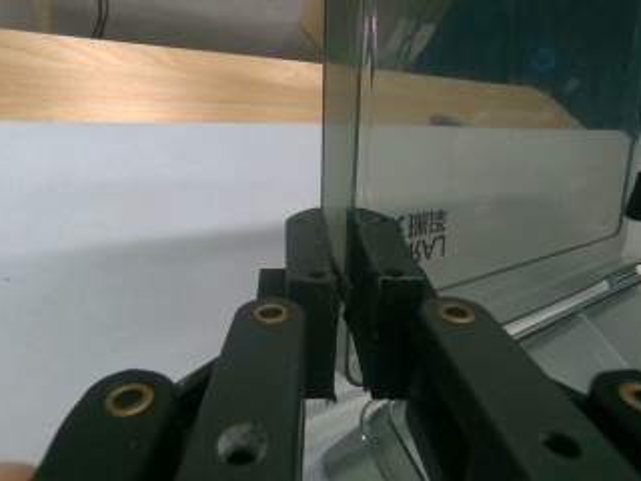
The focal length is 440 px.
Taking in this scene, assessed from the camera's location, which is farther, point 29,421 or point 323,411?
point 323,411

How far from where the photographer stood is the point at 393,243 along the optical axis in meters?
0.09

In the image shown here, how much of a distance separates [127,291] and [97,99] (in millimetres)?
133

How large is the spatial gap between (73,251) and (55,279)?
0.039 feet

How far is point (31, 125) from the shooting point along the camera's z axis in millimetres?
162

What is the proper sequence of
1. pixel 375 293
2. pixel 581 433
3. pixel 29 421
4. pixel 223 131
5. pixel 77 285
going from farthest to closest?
1. pixel 223 131
2. pixel 77 285
3. pixel 29 421
4. pixel 375 293
5. pixel 581 433

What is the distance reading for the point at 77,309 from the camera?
0.13 metres

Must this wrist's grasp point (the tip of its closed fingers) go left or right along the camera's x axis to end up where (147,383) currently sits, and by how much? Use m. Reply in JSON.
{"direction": "left", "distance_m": 0.026}

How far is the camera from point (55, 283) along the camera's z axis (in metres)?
0.13

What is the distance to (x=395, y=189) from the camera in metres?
0.13

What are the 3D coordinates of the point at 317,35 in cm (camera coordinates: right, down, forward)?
(-1.6, -92.9, 196.6)

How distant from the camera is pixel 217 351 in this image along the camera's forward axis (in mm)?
137

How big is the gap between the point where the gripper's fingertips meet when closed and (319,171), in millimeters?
115

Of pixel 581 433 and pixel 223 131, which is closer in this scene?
pixel 581 433

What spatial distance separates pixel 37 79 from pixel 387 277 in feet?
0.72

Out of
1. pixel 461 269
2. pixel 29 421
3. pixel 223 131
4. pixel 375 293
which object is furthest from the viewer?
pixel 223 131

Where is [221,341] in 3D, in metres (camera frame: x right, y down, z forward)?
(-0.032, 0.033, 0.140)

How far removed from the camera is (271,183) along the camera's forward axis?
0.20 metres

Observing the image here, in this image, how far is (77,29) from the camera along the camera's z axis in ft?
4.34

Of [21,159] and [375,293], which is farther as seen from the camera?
[21,159]

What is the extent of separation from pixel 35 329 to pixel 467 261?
0.456 feet

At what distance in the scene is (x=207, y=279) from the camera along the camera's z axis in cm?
15.3

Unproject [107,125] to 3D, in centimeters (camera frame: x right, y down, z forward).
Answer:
(-9.2, -4.9, 18.0)

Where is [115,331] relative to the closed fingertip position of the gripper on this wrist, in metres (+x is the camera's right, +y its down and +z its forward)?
(-0.064, 0.026, 0.015)

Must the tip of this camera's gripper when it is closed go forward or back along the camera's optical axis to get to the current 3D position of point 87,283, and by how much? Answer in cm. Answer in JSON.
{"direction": "forward", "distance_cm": 2.1}

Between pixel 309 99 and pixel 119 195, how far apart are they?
0.602 ft

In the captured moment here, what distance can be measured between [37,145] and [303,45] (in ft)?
6.46
